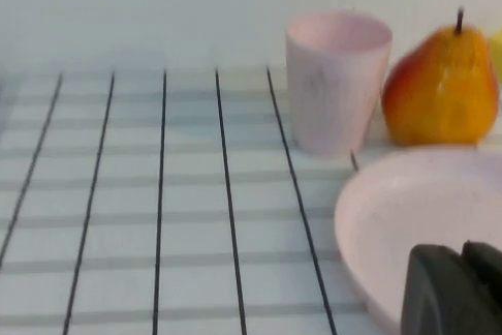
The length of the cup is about 11.6 centimetres.
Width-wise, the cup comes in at 6.8 centimetres.
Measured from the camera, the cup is 45.4 centimetres away.
